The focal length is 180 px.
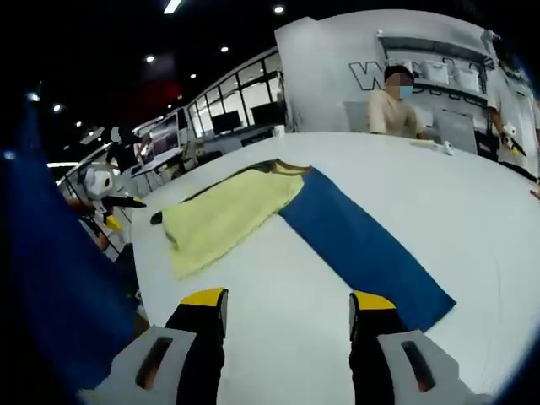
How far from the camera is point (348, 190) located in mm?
370

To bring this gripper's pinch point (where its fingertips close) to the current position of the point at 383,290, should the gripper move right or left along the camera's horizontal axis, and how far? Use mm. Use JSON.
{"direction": "right", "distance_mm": 102}

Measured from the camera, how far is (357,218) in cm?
27.9

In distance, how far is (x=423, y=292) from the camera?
0.455ft

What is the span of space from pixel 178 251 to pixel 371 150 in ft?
2.307

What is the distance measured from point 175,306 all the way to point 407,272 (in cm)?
30.3

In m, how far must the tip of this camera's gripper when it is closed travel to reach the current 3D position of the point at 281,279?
0.089

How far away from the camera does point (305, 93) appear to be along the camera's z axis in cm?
205.6

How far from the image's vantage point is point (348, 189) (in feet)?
1.222

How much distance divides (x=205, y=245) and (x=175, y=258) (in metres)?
0.065

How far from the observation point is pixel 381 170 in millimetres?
431

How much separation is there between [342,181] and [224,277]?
33.1 cm

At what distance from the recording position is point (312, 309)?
0.169m

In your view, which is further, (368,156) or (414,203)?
(368,156)

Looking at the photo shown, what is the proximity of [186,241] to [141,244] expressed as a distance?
173 mm

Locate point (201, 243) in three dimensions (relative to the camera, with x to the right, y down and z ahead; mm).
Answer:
(-139, 55, 287)

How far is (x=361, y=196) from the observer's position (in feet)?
1.114

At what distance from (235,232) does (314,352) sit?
0.230m

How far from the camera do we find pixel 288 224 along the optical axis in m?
0.303

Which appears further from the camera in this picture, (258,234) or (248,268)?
(258,234)

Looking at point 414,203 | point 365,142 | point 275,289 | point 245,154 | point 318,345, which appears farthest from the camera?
point 245,154

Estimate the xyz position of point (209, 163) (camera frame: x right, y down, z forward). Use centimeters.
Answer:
(-37.9, -26.0, 87.3)

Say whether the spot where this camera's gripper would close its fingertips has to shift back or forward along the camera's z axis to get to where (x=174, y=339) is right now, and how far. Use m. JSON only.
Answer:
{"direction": "back", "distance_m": 0.082}

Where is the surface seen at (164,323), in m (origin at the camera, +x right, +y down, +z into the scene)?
(-0.154, 0.147, 0.164)

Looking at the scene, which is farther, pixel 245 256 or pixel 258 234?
pixel 258 234

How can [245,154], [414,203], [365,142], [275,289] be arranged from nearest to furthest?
1. [275,289]
2. [414,203]
3. [365,142]
4. [245,154]

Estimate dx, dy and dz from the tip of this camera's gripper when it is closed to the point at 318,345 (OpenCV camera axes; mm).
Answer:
(24, 71, 5)
